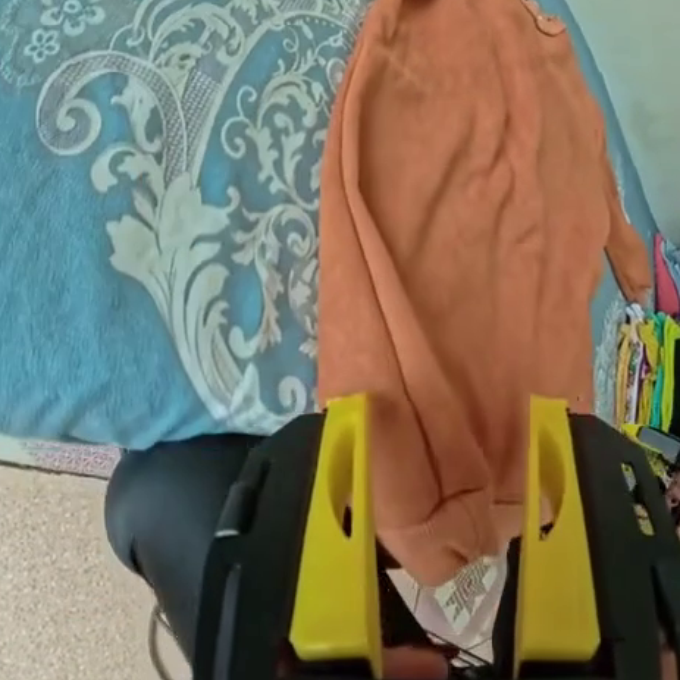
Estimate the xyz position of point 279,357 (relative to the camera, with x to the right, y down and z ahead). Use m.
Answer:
(-0.040, 0.011, 0.276)

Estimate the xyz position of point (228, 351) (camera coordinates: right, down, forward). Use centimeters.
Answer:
(-6.9, 0.6, 25.4)

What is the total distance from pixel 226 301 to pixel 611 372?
3.039 feet

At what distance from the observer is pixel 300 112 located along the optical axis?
1.013 ft

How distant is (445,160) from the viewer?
1.366ft

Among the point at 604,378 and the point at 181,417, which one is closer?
the point at 181,417

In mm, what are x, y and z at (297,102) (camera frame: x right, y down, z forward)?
(-41, -187, 307)

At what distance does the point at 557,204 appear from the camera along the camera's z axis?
0.600 metres

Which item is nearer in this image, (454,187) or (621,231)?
(454,187)

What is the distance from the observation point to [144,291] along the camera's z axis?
22.7cm

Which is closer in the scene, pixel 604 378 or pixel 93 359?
pixel 93 359

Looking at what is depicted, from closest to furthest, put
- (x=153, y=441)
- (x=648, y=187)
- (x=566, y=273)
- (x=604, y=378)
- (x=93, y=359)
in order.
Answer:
1. (x=93, y=359)
2. (x=153, y=441)
3. (x=566, y=273)
4. (x=604, y=378)
5. (x=648, y=187)

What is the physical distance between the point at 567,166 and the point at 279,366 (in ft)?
2.043

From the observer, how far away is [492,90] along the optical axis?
47.7 cm

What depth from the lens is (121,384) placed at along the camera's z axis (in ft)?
0.710

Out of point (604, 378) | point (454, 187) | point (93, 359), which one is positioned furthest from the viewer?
point (604, 378)

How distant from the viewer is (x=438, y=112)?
1.372 ft

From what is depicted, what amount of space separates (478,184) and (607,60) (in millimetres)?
959

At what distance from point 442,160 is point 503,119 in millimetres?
167

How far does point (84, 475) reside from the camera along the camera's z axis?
73.5 centimetres

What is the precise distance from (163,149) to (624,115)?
55.72 inches

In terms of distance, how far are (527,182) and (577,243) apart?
0.649 ft

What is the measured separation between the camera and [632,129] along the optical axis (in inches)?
42.31
